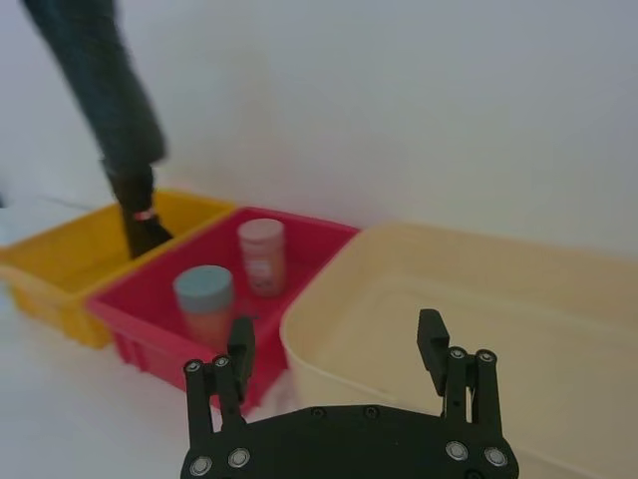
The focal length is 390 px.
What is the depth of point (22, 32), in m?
0.596
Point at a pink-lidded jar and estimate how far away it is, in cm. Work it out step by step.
Pixel: (262, 241)
Edges: (260, 218), (264, 295)
Size in pixels = √((264 − 260)² + (295 − 218)²) = 77 px
Actual size ≈ 9.0 cm
Distance = focal length × actual size ÷ size in pixels = 390 × 9.0 ÷ 77 = 45.6 cm
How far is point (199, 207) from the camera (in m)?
0.568
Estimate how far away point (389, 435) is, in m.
0.106
